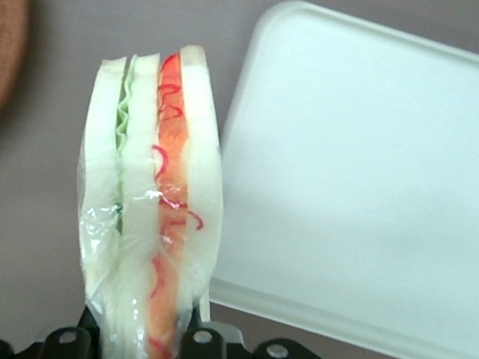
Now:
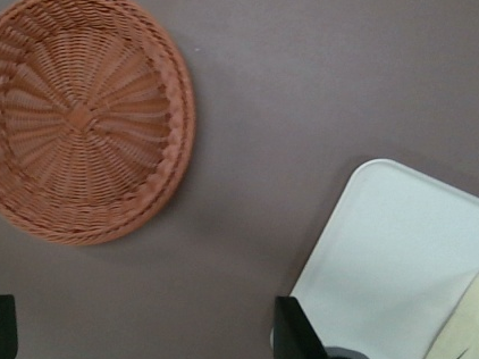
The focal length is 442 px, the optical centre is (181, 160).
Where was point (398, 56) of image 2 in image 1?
out of view
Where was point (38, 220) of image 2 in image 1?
out of view
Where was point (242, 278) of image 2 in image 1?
hidden
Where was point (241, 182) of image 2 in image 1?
hidden
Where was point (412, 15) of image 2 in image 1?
out of view
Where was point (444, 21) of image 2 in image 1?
out of view
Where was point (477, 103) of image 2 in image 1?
out of view
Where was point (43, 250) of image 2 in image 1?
out of view
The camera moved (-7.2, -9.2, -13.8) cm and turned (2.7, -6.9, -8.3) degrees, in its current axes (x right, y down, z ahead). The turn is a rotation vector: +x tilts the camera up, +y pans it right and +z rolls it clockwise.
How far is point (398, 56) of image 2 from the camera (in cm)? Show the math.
Match in image 1: out of view, so can't triangulate
Depth ≈ 47.9 cm
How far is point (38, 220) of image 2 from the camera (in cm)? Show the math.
Match in image 1: out of view, so can't triangulate
Depth ≈ 53.2 cm
